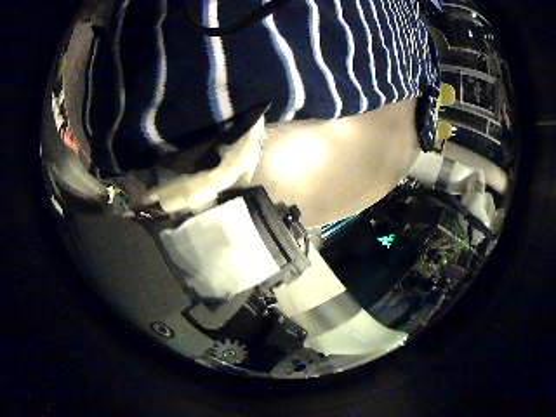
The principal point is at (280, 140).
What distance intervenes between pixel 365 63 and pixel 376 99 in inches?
1.16

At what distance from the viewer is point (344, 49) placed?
7.0 cm

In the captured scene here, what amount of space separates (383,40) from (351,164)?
0.398 ft

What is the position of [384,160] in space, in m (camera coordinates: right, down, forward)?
(0.123, 0.024, 0.127)

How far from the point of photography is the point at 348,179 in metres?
0.106

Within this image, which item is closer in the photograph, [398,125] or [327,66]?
[327,66]

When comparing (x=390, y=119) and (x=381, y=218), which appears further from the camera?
(x=381, y=218)

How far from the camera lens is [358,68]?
0.264 ft

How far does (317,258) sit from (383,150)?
0.183 meters

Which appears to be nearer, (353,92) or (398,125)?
(353,92)

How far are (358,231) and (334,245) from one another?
7.3 cm

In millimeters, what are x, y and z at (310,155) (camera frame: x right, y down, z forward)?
(20, 10, 84)

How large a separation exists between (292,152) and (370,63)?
95 millimetres

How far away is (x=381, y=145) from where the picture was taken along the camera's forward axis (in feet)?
0.378

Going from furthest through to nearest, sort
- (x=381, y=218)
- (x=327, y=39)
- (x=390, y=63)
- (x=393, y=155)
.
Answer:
(x=381, y=218) → (x=393, y=155) → (x=390, y=63) → (x=327, y=39)

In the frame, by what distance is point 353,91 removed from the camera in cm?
7.6

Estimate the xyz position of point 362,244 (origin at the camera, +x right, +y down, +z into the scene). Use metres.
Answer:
(0.212, 0.267, 0.243)

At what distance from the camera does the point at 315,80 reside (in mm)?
65

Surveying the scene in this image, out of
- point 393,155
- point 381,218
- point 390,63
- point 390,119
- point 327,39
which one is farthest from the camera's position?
point 381,218

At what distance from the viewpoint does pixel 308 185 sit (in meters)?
0.090

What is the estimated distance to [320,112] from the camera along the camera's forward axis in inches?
2.74

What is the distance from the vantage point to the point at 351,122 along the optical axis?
3.60 inches
